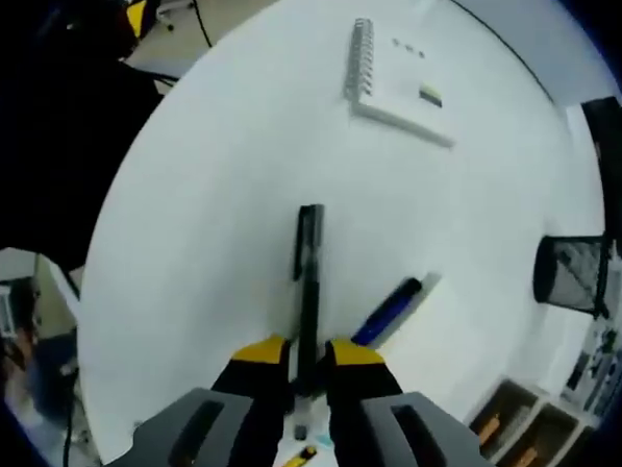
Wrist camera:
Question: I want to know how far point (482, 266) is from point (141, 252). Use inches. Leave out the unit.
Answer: 9.7

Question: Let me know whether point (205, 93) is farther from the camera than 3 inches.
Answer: yes

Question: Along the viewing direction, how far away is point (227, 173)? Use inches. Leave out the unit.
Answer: 4.7

